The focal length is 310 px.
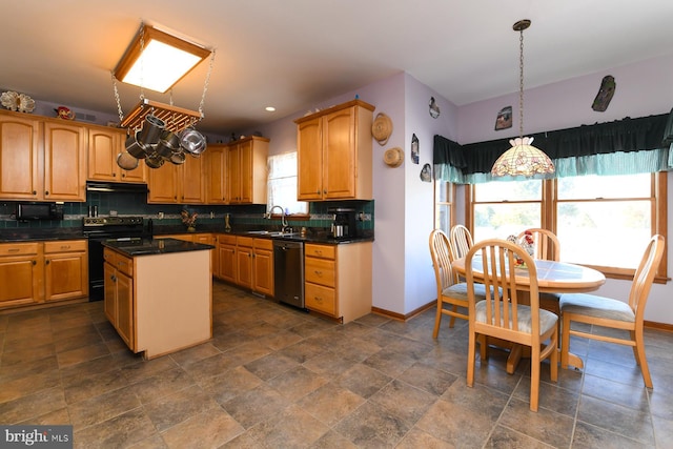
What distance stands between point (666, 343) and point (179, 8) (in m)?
4.83

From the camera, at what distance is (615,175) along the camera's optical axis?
3078mm

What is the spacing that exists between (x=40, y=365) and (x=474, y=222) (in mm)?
4688

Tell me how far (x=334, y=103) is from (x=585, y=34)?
8.30 feet

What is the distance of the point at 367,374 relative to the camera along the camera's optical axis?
223cm

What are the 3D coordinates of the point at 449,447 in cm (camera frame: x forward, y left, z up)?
(155, -57, -112)

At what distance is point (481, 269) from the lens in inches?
88.7

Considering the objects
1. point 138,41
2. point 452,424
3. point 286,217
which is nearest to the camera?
point 452,424

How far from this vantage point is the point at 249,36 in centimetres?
259

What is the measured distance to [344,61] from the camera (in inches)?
119

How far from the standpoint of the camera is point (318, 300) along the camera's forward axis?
11.1ft

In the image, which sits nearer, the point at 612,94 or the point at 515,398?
the point at 515,398

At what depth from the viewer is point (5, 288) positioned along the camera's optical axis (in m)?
3.48

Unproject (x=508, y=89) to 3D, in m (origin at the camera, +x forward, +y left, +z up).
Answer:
(3.71, -2.08, 1.63)

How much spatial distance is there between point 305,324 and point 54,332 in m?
2.42

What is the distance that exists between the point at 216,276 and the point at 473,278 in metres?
4.28

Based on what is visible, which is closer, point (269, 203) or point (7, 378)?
point (7, 378)

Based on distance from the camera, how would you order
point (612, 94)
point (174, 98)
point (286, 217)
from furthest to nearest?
1. point (286, 217)
2. point (174, 98)
3. point (612, 94)

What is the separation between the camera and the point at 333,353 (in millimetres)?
2566

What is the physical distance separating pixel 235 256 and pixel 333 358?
270 centimetres

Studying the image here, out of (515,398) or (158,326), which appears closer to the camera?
(515,398)

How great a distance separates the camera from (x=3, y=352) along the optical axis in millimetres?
2529

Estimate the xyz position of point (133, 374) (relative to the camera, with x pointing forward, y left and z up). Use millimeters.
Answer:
(2209, 1464, -1082)
